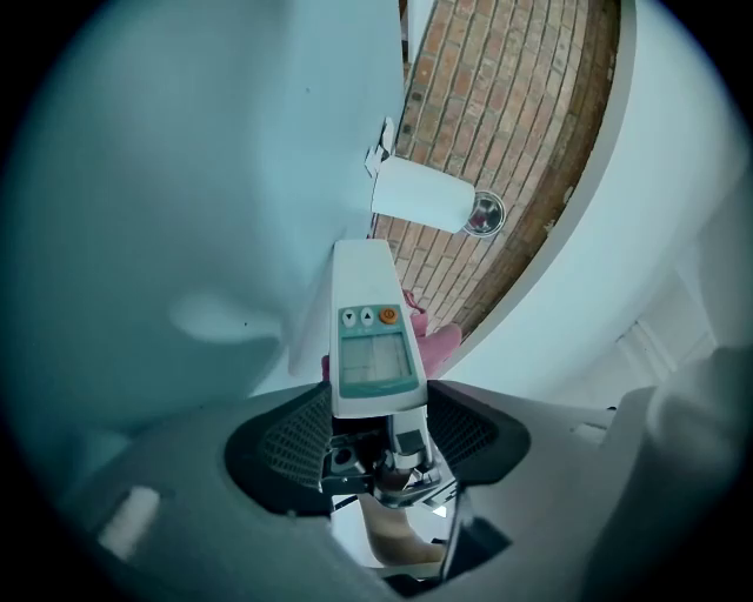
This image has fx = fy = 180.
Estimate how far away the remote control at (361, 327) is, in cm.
10.4
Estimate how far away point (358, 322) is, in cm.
10.1
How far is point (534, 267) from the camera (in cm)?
57.9
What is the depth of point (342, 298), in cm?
11.0
